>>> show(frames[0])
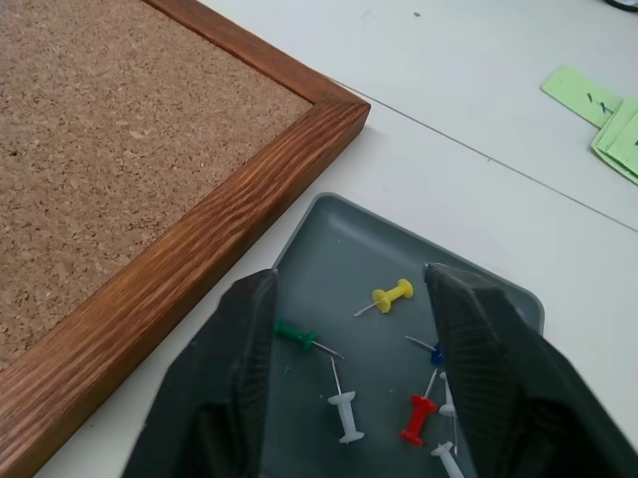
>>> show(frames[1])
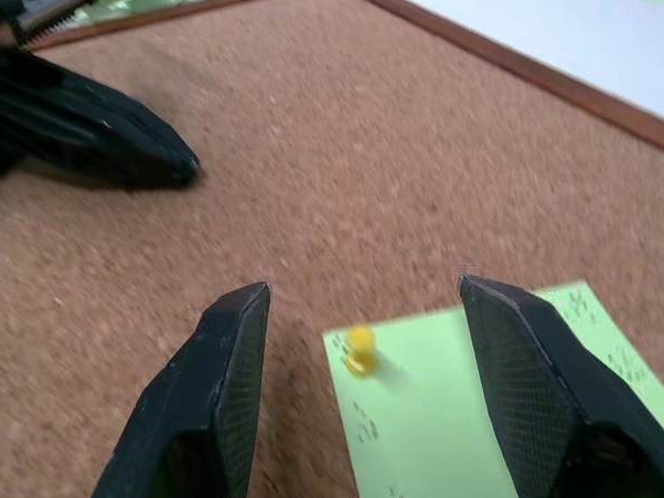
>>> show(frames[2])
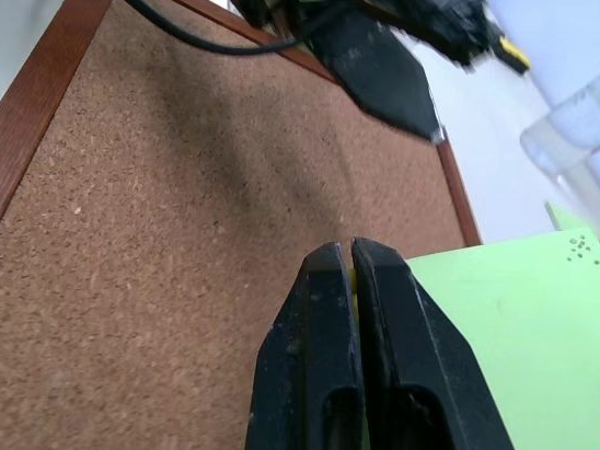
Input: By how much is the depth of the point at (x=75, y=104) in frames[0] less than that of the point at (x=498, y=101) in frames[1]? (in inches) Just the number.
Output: 2.1
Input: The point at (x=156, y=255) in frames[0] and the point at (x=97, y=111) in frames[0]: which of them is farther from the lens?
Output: point at (x=97, y=111) in frames[0]
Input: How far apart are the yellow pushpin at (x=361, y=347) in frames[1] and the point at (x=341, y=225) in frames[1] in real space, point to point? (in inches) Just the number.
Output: 2.0
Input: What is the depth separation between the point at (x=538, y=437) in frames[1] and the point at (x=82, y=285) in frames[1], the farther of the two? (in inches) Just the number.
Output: 2.1
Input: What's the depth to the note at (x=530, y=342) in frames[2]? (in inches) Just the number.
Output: 4.2
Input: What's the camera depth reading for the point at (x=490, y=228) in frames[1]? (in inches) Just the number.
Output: 5.4
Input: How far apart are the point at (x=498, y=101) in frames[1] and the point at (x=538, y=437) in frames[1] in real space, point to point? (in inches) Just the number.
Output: 6.2
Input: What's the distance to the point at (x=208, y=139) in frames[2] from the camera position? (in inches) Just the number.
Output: 8.4
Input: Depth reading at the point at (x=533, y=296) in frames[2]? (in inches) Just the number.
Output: 4.5
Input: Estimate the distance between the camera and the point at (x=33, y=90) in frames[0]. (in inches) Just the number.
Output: 5.3
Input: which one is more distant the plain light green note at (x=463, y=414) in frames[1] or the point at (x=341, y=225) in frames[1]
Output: point at (x=341, y=225) in frames[1]
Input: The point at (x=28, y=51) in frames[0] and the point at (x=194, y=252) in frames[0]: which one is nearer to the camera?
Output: point at (x=194, y=252) in frames[0]
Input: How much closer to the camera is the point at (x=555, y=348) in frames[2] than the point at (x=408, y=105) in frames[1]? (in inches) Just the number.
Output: 3.3
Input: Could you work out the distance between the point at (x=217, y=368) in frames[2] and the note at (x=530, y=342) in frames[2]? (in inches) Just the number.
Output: 4.1
